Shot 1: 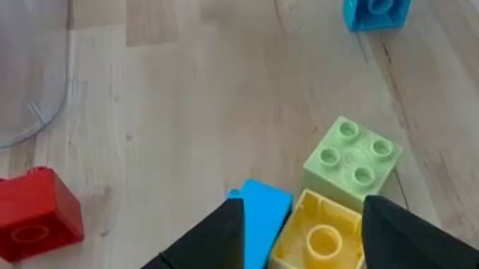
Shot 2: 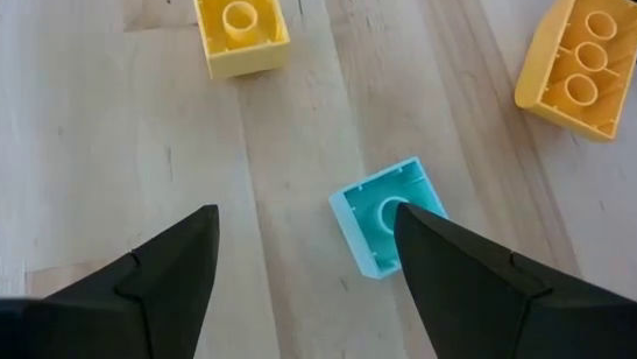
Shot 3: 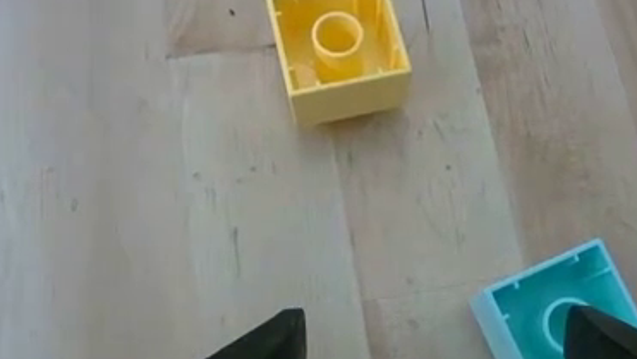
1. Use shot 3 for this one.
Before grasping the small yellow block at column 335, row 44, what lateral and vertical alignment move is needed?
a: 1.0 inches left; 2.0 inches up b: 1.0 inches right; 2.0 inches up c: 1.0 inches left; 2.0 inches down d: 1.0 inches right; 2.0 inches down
a: 1.0 inches left; 2.0 inches up
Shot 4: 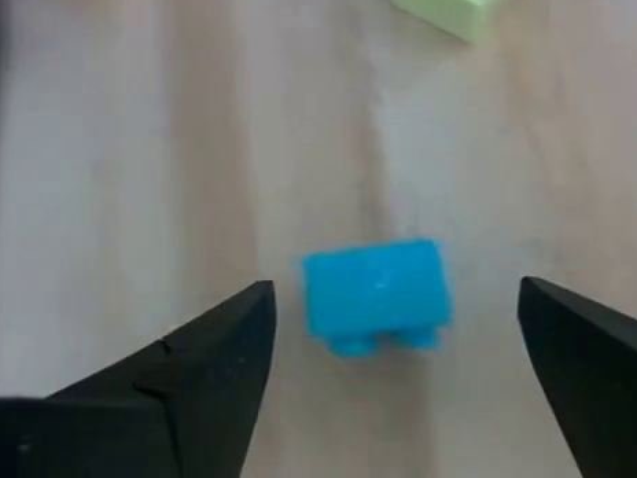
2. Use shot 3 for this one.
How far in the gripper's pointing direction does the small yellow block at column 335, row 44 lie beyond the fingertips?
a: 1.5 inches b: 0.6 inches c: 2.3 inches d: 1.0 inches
c: 2.3 inches
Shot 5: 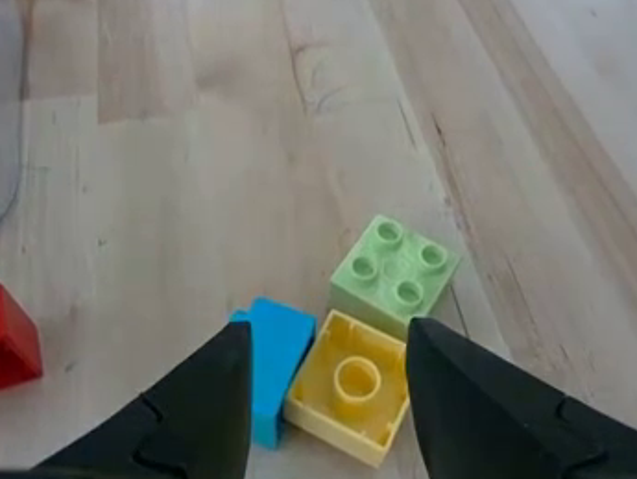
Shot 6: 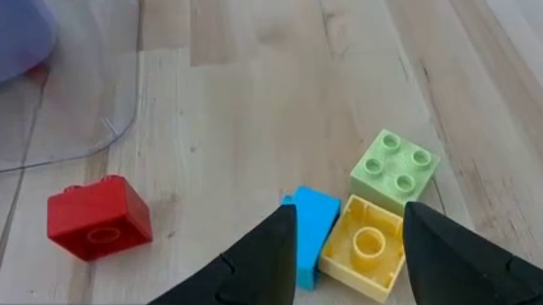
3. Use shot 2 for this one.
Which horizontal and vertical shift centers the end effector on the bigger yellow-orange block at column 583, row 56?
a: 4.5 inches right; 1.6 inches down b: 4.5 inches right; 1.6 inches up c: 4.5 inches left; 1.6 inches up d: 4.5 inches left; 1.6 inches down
b: 4.5 inches right; 1.6 inches up
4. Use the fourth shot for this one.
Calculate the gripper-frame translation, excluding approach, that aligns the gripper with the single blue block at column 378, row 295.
0.3 inches left; 0.2 inches up.
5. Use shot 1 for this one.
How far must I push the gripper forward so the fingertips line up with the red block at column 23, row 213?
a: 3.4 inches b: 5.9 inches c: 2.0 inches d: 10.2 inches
c: 2.0 inches
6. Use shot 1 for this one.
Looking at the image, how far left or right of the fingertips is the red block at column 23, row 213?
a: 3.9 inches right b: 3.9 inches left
b: 3.9 inches left
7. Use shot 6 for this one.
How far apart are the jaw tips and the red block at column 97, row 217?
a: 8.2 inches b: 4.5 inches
b: 4.5 inches
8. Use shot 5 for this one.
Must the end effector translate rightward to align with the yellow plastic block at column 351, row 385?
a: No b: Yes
b: Yes
